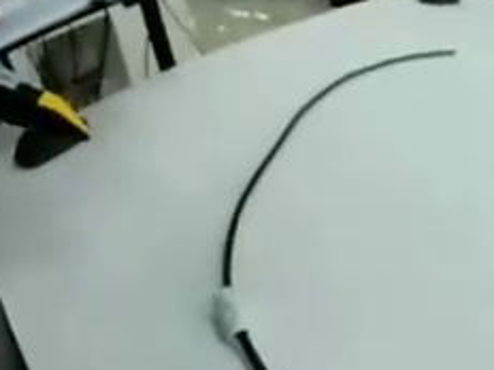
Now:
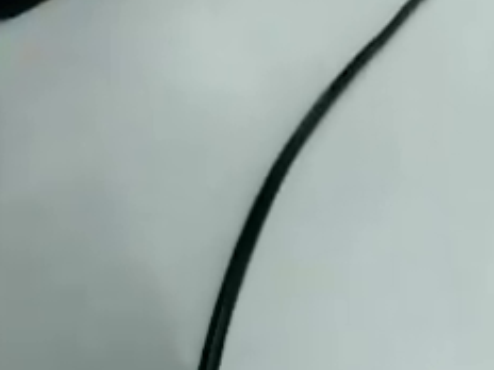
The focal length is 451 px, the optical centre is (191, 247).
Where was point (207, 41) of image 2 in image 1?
[180, 167]
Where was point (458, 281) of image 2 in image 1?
[332, 237]
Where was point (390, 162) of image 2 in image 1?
[289, 202]
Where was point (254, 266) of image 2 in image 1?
[236, 254]
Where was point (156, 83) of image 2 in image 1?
[158, 192]
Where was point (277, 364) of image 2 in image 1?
[258, 284]
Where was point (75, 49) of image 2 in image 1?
[98, 182]
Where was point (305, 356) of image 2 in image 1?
[269, 278]
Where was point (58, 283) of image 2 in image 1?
[136, 285]
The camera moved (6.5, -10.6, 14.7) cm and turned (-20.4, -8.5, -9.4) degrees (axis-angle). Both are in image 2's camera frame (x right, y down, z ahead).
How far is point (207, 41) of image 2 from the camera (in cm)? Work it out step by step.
Match in image 1: (180, 167)
Lens distortion: too large to triangulate
Depth by eye: about 22.7 cm
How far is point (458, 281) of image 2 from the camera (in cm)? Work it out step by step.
Match in image 1: (332, 237)
Lens distortion: too large to triangulate
Depth by eye: about 13.3 cm
